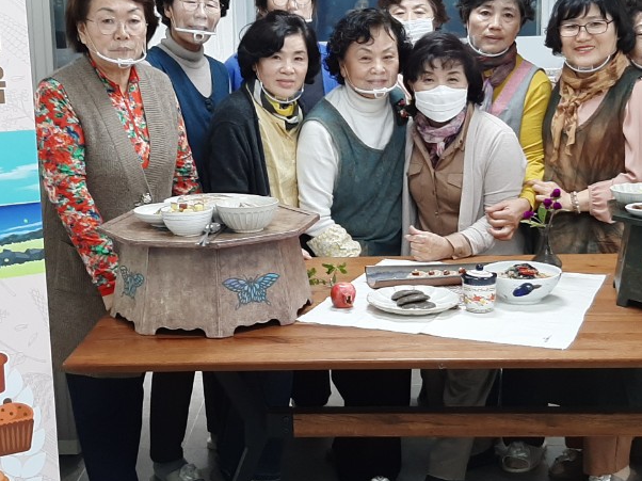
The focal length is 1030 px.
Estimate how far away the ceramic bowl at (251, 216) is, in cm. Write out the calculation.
Opposite edges: (215, 204), (280, 207)
Physical span ≈ 14.5 cm
Span in pixels = √((280 - 215)² + (207 - 204)²) = 65 px
Depth = focal length × physical span / span in pixels = 1030 × 14.5 / 65 = 229.8 cm
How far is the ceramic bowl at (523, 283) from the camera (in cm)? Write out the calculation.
Opposite edges: (485, 270), (561, 270)
Physical span ≈ 17.9 cm
Span in pixels = 561 - 485 = 76 px
Depth = focal length × physical span / span in pixels = 1030 × 17.9 / 76 = 242.6 cm
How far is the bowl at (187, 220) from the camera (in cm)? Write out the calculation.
Opposite edges: (161, 214), (213, 215)
Physical span ≈ 11.5 cm
Span in pixels = √((213 - 161)² + (215 - 214)²) = 52 px
Depth = focal length × physical span / span in pixels = 1030 × 11.5 / 52 = 227.8 cm
